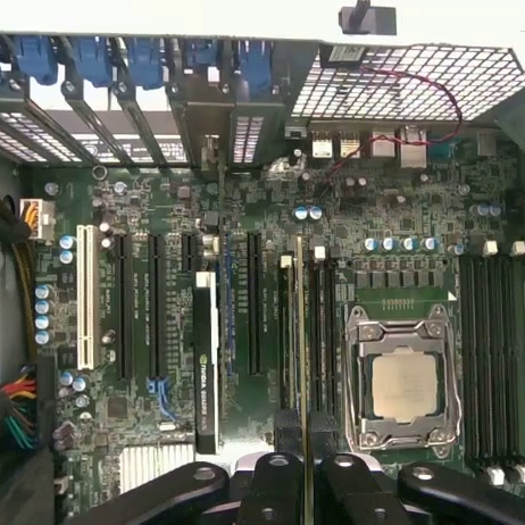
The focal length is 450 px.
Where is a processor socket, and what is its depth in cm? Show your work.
Pixel: (403, 384)
Opposite edges: (403, 321), (403, 447)
Span in pixels = 447 − 321 = 126 px
Real span ≈ 8.2 cm
Depth = focal length × real span ÷ span in pixels = 450 × 8.2 ÷ 126 = 29.3 cm
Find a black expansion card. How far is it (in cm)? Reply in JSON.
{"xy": [205, 365], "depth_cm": 21.7}
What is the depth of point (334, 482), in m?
0.102
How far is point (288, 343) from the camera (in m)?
0.290
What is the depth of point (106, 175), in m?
0.283
